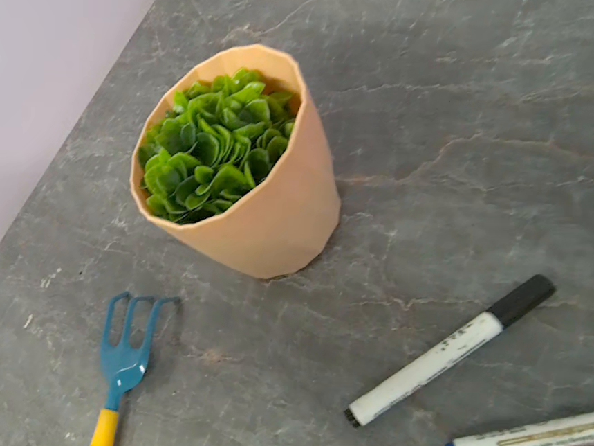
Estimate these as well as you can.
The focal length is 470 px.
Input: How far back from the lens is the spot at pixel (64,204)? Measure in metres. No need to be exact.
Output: Looks like 0.56 m.
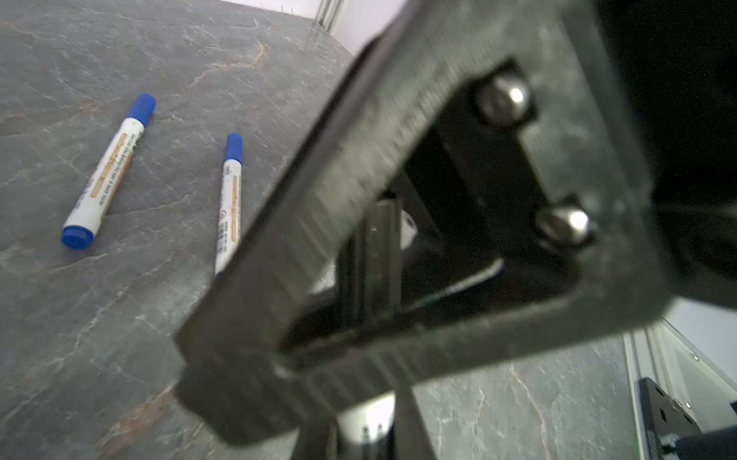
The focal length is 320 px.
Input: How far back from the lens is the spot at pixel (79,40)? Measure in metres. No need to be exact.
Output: Looks like 0.25 m.
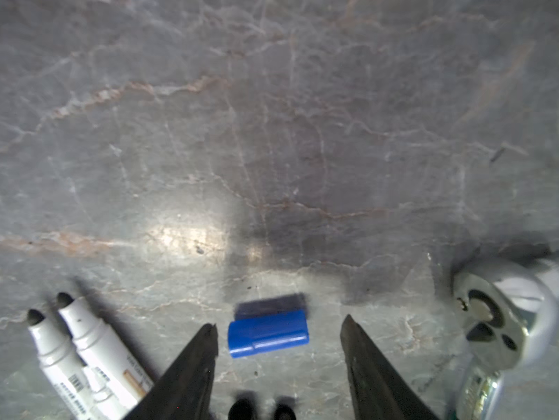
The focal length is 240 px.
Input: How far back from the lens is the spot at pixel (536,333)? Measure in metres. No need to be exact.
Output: Looks like 0.08 m.
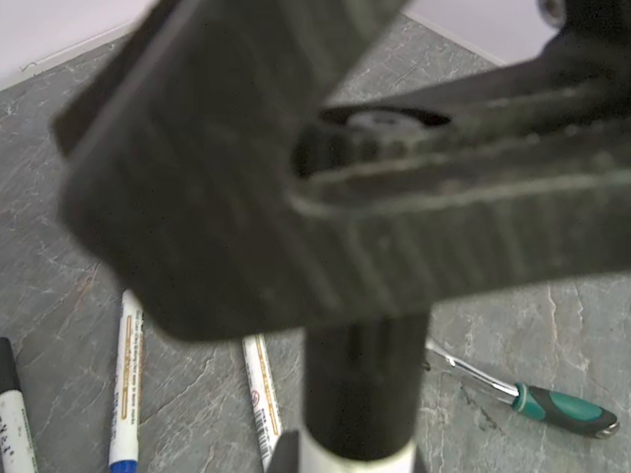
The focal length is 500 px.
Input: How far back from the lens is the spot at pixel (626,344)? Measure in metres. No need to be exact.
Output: Looks like 0.37 m.
